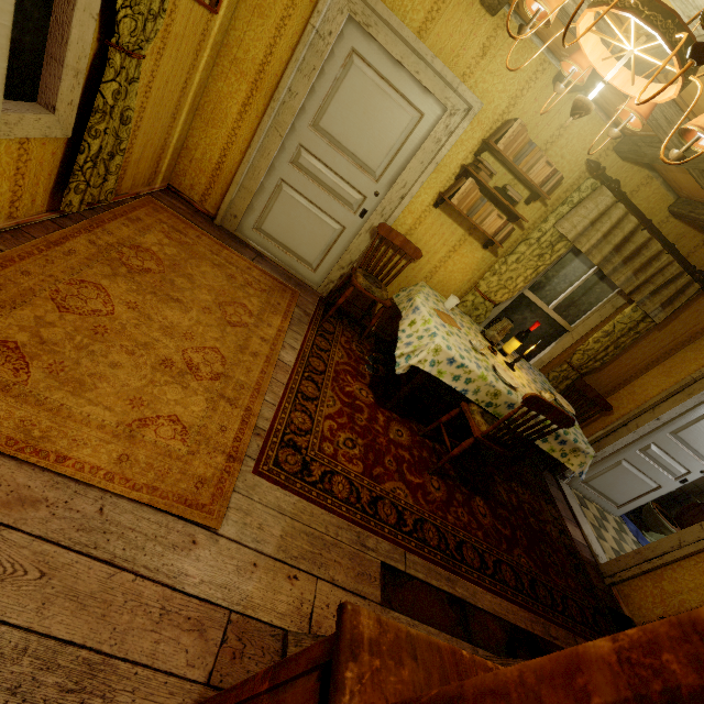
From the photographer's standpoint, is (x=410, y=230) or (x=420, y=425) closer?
(x=420, y=425)

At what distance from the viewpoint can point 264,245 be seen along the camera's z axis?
3934 mm

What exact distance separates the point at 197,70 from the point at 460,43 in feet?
7.12

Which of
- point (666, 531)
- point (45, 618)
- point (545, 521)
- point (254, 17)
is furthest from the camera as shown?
point (666, 531)

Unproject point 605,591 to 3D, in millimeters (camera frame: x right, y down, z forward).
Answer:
(2461, 2322, 3416)

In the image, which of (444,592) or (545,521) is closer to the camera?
(444,592)

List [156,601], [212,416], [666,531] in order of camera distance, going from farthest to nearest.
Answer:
[666,531], [212,416], [156,601]

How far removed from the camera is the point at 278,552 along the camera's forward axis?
1.76 m

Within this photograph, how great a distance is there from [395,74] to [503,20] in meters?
0.89

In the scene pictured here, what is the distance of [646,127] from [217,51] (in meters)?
3.55

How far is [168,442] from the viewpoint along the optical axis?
1.79 metres

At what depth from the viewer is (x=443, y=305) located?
11.8 feet

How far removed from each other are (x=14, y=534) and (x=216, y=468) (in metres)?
0.77

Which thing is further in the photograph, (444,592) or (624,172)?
(624,172)

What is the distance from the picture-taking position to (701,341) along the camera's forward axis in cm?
404

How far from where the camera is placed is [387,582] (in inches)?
80.4

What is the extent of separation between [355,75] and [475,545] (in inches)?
158

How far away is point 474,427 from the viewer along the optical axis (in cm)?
279

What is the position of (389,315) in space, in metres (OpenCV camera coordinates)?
(0.45, -0.44, 4.21)

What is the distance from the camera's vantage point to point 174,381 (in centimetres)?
206

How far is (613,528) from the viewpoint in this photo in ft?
15.2

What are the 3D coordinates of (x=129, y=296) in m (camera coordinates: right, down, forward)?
(-1.45, -0.36, 2.30)

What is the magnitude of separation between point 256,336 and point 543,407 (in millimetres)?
2221
